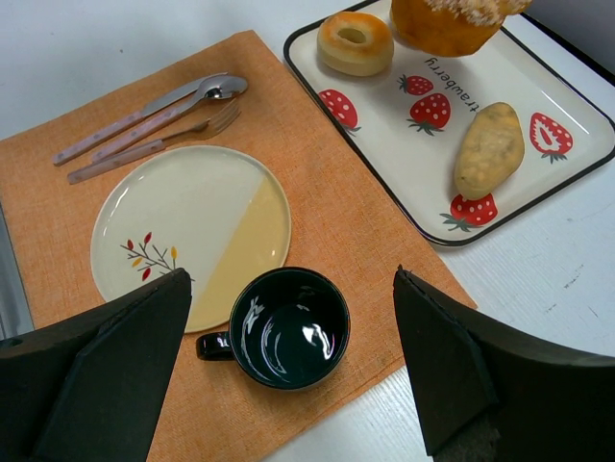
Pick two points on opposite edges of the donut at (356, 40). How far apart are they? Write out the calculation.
Real size ≈ 9.1 cm
Opposite edges: (317, 43), (392, 43)
Size in the image = 392 - 317 = 75 px
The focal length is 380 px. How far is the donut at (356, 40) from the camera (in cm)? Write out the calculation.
Depth = focal length · real size / size in the image = 380 · 9.1 / 75 = 46.1 cm
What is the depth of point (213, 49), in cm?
49.8
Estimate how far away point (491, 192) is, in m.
0.401
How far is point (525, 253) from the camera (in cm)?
37.6
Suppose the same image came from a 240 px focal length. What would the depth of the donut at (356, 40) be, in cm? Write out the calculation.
Depth = focal length · real size / size in the image = 240 · 9.1 / 75 = 29.1 cm
